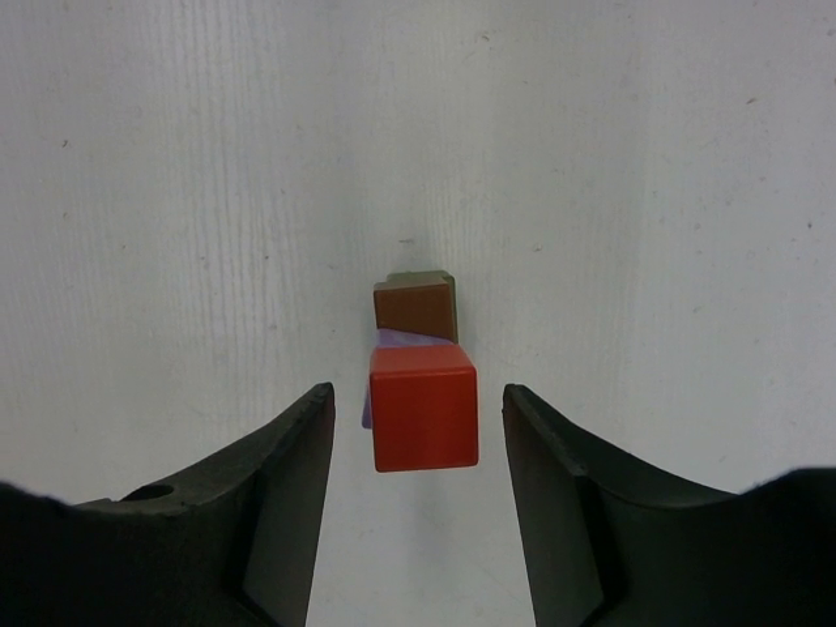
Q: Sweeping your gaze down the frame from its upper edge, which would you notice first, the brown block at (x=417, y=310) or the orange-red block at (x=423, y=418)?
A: the brown block
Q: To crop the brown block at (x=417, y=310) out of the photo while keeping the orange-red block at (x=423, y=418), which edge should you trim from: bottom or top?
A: top
